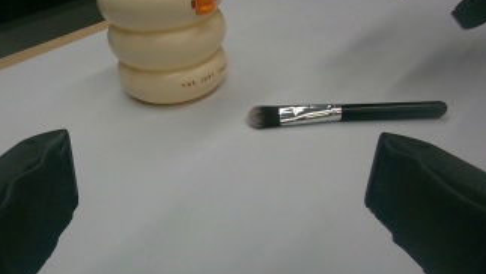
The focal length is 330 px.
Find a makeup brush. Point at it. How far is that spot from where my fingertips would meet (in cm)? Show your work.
Where the fingertips would meet: pixel (227, 165), depth ≈ 11.2 cm
Makeup brush: pixel (268, 116), depth ≈ 25.0 cm
Ahead = object depth − fingertip depth = 25.0 − 11.2 = 13.8 cm
Right of the fingertips ≈ 4.4 cm
Down from the fingertips ≈ -3.5 cm
Straight-line distance = √(ahead² + right² + down²) = √(13.8² + 4.4² + (-3.5)²) = 14.9 cm
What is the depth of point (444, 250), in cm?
7.0
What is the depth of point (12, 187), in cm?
6.7
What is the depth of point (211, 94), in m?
0.299
